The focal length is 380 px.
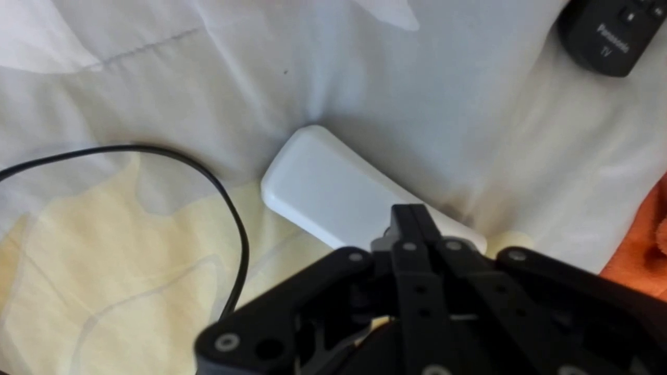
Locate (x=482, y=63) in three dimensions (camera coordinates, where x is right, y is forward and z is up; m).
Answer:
(0.074, 0.193, 0.064)

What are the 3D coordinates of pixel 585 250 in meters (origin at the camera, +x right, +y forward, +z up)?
(0.163, 0.251, -0.040)

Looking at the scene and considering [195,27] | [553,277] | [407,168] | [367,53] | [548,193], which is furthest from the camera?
[548,193]

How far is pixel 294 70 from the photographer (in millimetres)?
179

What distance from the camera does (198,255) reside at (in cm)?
19.9

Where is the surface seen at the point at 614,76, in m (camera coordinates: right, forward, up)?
(0.156, 0.214, 0.063)

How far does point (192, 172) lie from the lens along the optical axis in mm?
184

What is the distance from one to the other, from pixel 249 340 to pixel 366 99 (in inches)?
5.35

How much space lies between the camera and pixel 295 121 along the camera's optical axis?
0.188 metres

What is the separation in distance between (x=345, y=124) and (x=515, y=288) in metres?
0.120

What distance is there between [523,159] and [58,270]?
25.2 cm

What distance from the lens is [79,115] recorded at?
162 millimetres

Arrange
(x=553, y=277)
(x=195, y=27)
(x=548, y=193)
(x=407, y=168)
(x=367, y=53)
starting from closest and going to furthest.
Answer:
(x=553, y=277)
(x=195, y=27)
(x=367, y=53)
(x=407, y=168)
(x=548, y=193)

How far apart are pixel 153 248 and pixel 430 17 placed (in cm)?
17.6

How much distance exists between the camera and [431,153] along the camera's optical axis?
0.680ft

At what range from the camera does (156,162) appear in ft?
0.583

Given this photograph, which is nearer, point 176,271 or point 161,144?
point 161,144

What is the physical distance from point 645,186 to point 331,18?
212 millimetres

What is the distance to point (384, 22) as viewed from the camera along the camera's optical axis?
17.9cm

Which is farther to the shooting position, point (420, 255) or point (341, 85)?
point (341, 85)

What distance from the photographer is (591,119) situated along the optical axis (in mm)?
221

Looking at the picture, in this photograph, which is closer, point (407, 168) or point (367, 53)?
point (367, 53)
